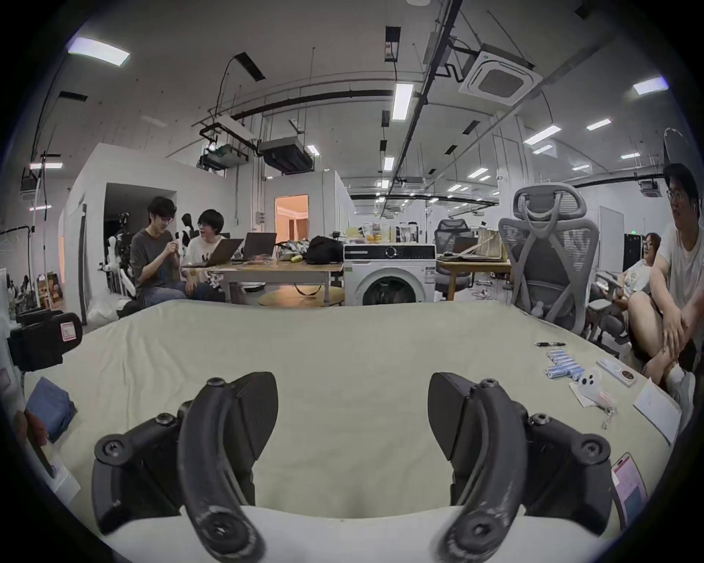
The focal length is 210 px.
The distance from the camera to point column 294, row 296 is 5.6 feet.
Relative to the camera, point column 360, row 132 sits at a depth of 19.9 feet.
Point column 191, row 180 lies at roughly 12.5 feet from the camera.
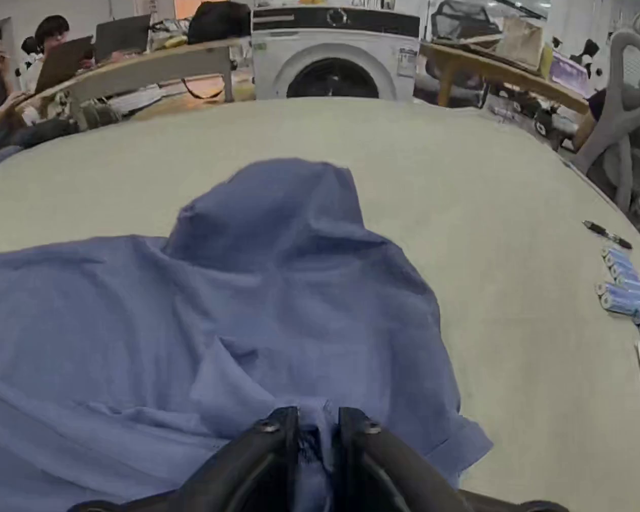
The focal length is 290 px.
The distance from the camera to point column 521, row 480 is 0.4 feet.
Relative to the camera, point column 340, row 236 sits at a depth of 0.7 feet.
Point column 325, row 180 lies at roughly 0.8 feet from the camera.
